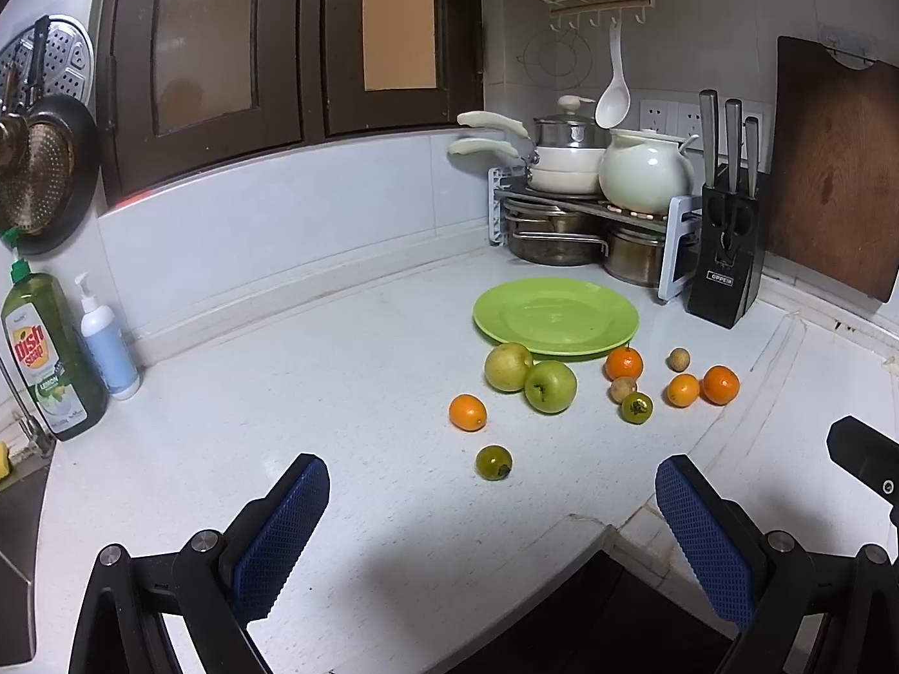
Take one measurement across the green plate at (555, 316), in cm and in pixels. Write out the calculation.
True size ~ 22.1 cm
Edge pixels: (473, 317), (638, 317)
Size in pixels = 638 - 473 = 165 px
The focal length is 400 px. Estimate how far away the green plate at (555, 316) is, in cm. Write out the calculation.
Depth = focal length * true size / size in pixels = 400 * 22.1 / 165 = 53.6 cm
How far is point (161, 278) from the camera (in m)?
0.44
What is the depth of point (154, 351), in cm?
45.3
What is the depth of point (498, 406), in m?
0.39
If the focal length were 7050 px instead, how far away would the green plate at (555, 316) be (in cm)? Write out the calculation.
Depth = focal length * true size / size in pixels = 7050 * 22.1 / 165 = 944.3 cm
